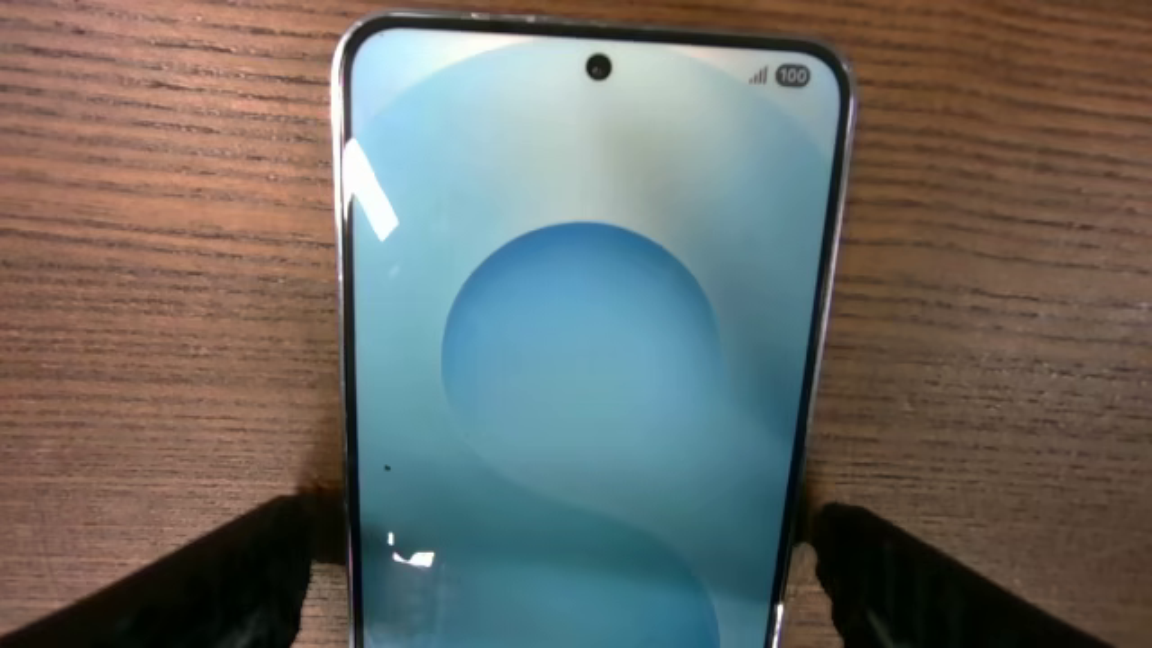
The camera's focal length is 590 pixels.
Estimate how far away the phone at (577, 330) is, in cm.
9.1
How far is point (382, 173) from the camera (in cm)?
8.2
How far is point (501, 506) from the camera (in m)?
0.09
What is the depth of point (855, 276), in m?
0.09
